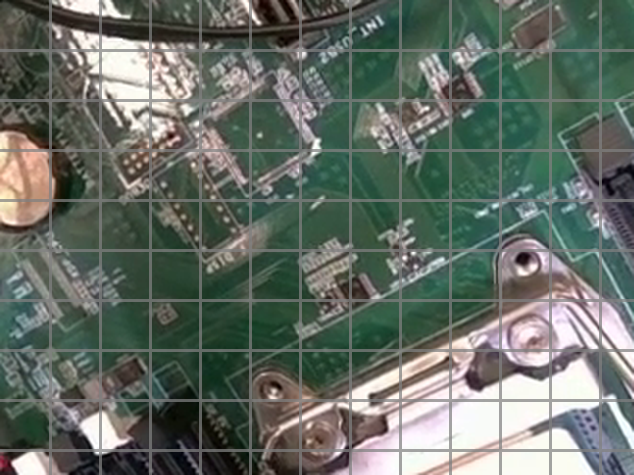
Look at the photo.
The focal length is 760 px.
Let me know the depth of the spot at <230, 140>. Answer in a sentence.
Its depth is about 15.0cm.
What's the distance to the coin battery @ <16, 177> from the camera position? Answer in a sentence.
I'd estimate 15.3cm.
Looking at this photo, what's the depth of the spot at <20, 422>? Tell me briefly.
Depth: 17.1cm.
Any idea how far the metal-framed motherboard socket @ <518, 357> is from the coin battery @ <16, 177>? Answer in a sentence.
They're about 10.6cm apart.
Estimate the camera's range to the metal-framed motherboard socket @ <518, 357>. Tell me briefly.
Somewhere near 14.2cm.
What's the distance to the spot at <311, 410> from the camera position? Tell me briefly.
Around 15.3cm.
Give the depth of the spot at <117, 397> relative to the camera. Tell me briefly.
16.5cm, roughly.
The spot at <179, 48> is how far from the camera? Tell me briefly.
About 14.9cm.
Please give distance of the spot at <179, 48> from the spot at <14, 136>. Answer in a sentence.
My estimate is 3.8cm.
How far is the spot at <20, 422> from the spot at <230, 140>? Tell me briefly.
About 8.6cm.
